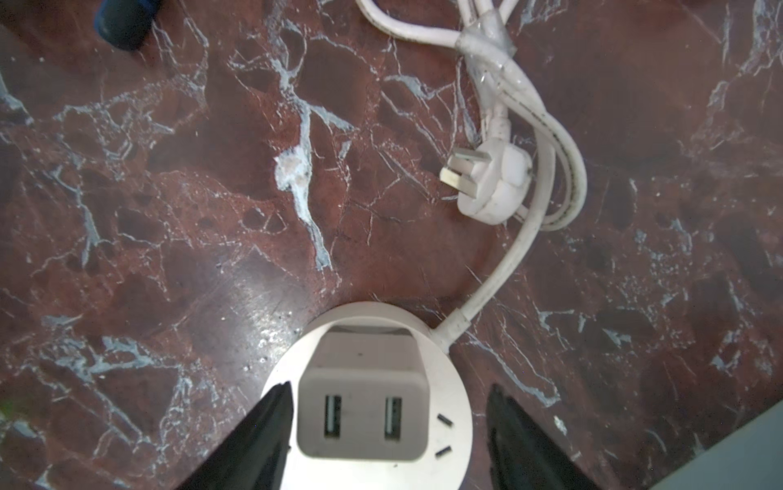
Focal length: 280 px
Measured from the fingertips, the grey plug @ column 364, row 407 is 0.016 m away.
